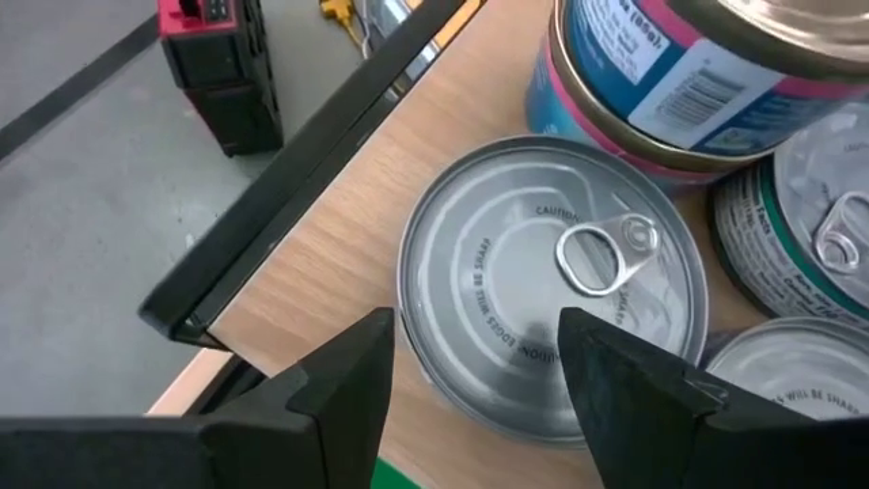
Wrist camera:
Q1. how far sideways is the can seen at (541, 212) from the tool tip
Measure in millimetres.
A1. right: 19

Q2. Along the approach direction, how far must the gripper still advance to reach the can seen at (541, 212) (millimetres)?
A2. 24

